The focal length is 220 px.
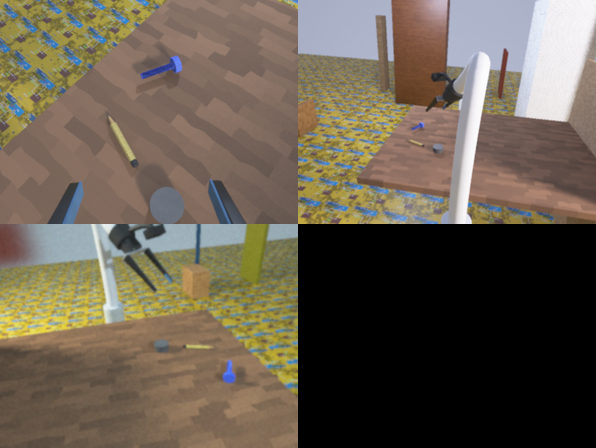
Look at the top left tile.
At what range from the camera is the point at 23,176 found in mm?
329

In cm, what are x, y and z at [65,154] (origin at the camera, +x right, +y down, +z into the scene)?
(-13.2, 6.8, 34.3)

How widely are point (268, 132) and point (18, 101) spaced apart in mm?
1122

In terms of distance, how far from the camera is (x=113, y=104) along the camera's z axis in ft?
1.247

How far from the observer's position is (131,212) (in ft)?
0.999

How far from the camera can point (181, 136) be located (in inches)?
13.85

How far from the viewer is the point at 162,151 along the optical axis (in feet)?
1.120

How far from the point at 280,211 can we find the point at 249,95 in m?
0.185

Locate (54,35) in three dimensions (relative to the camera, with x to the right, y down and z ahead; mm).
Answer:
(-557, -451, 1271)

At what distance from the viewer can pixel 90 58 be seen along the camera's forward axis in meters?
1.189

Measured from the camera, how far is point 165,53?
16.79 inches

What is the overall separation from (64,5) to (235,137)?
1425mm

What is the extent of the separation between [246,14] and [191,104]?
10.08 inches

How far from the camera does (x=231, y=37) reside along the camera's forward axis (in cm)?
44.1

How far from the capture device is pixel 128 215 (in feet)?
0.995

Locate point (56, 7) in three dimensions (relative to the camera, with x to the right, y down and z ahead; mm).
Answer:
(-587, -666, 1375)

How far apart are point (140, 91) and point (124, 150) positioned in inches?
4.46
